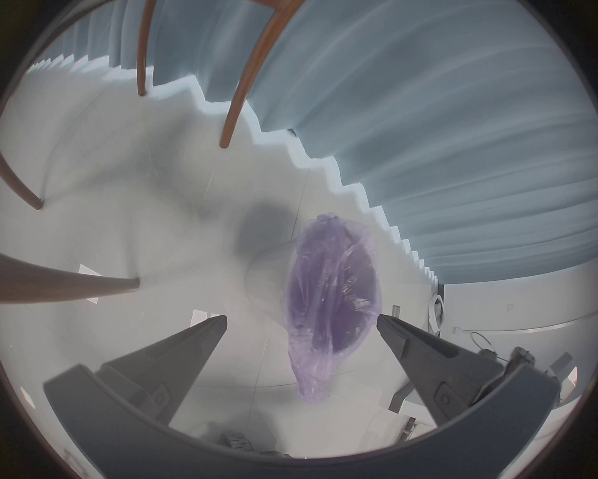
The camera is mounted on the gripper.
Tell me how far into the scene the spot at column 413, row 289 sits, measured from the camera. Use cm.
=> Approx. 100.8 cm.
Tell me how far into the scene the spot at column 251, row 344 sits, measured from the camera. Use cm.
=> Approx. 39.5 cm.
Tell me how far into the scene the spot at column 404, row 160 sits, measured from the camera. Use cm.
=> Approx. 47.5 cm.
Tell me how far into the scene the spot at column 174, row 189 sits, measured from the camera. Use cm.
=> Approx. 32.1 cm.
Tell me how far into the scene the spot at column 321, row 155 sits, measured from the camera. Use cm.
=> Approx. 57.4 cm.
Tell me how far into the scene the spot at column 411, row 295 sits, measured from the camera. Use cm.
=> Approx. 98.1 cm.
